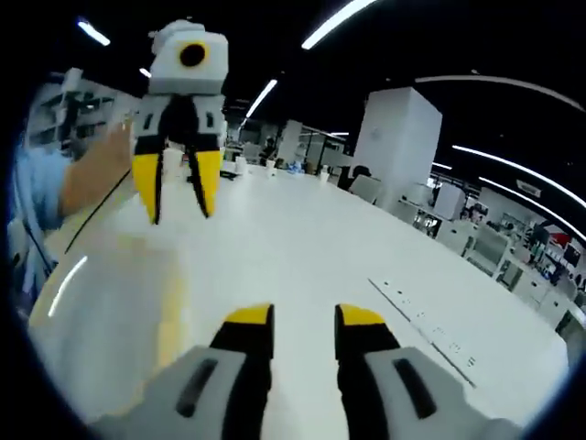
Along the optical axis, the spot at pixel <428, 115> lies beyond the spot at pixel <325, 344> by 222.8 cm.
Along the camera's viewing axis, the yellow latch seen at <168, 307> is 17.0 cm out.
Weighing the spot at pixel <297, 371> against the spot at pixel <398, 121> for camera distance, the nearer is the spot at pixel <297, 371>.
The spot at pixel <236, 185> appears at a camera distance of 80.3 cm.
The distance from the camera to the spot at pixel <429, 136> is 257.7 cm.
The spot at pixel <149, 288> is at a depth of 18.1 cm.
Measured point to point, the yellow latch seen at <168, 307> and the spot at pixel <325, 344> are 19.0 cm apart.
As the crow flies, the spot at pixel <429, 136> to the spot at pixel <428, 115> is 38.2 cm.
